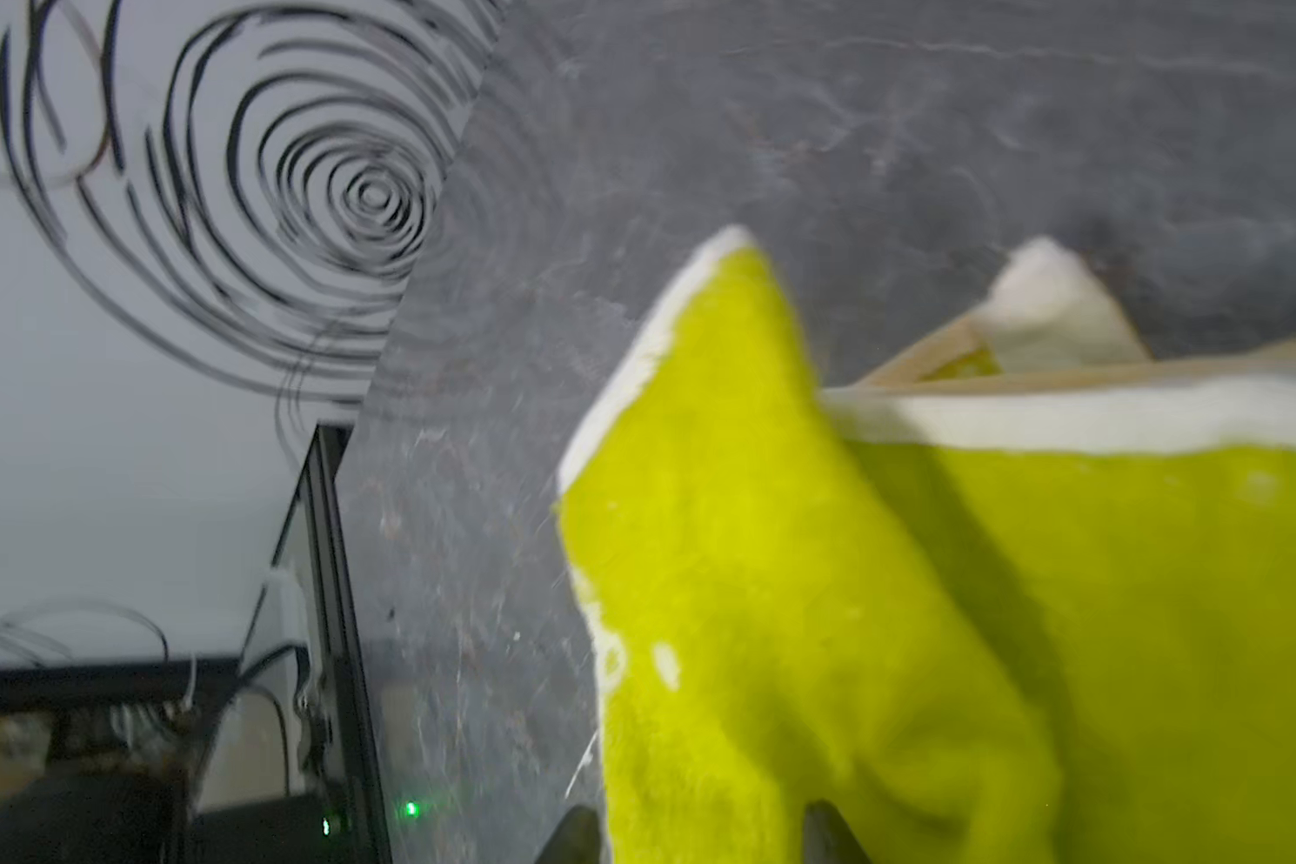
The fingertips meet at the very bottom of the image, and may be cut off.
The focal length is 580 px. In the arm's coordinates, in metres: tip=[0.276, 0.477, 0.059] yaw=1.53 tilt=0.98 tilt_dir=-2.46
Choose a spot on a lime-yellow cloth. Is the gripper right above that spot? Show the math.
Lime-yellow cloth: at (1110, 677)
Where the gripper would land: (748, 810)
Gap right in the image: about 0.052 m
Gap up in the image: about 0.023 m
Image right, in the arm's axes = (cos(yaw), sin(yaw)) = (cos(1.53), sin(1.53)) = (0.041, 0.999)
Image up, in the arm's axes = (-sin(yaw), cos(yaw)) = (-0.999, 0.041)
Move = gap right * image right + gap up * image up = 0.052 * (0.041, 0.999) + 0.023 * (-0.999, 0.041) = (-0.021, 0.053) m
New position = tip + move = (0.276, 0.477) + (-0.021, 0.053) = (0.255, 0.530) m
Distance to move = sqrt((-0.021)^2 + 0.053^2) = 0.057 m
Lined up (within 0.02 m)? 0.057 >= 0.02, so no
